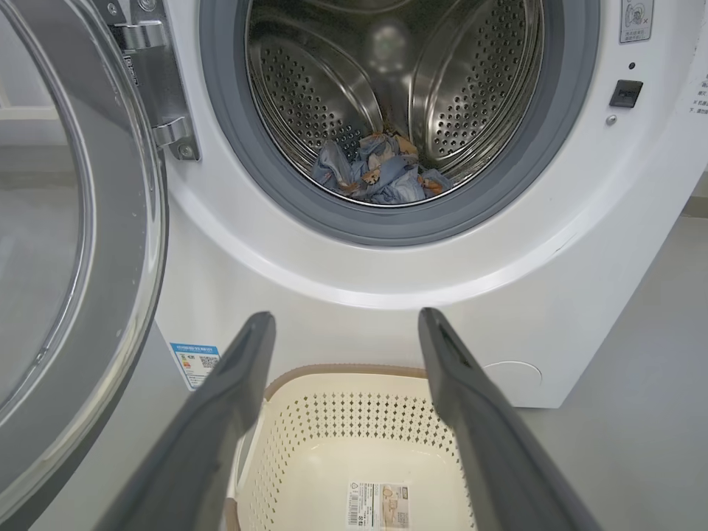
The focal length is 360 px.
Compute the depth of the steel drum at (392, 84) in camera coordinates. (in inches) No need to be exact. 22 in
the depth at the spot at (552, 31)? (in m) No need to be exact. 0.26 m
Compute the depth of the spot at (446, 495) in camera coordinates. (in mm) 438 mm
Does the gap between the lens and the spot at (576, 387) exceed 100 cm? nope
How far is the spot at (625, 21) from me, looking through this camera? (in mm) 249 mm
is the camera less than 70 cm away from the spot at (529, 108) yep
